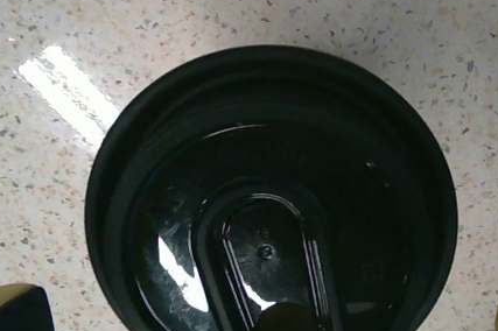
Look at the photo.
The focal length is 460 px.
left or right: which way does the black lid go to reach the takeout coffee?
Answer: right
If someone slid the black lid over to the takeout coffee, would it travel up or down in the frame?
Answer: down
